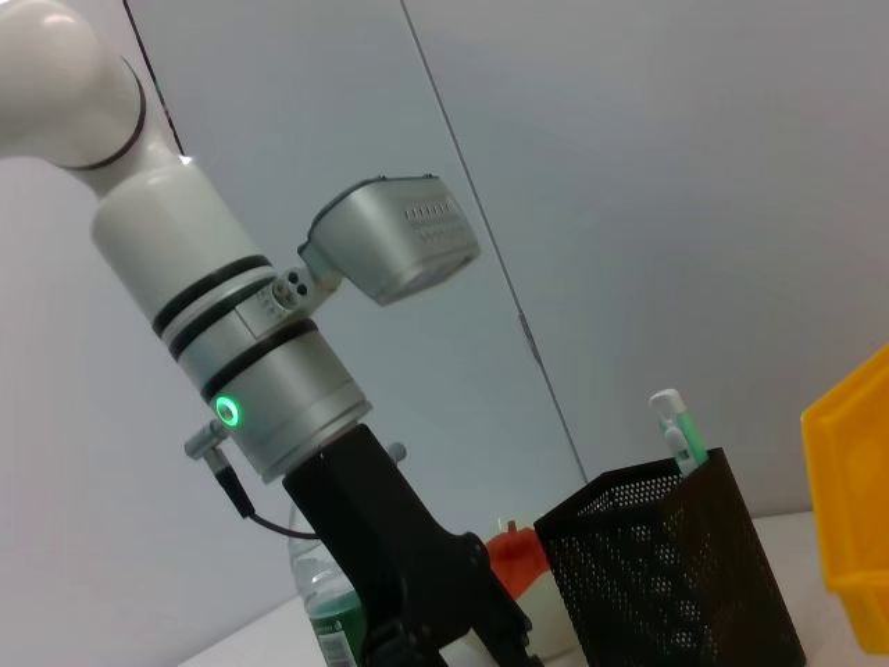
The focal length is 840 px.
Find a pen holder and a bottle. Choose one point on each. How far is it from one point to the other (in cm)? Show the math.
Pen holder: at (664, 577), depth ~ 36.8 cm
Bottle: at (335, 612), depth ~ 49.7 cm
Difference in the image plane ~ 17.1 cm
Depth difference = 49.7 - 36.8 = 12.9 cm
Straight-line distance = sqrt(difference in the image plane**2 + depth difference**2) = sqrt(17.1**2 + 12.9**2) = 21.4 cm
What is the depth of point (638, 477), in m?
0.440
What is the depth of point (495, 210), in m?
0.753
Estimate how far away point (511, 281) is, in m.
0.759
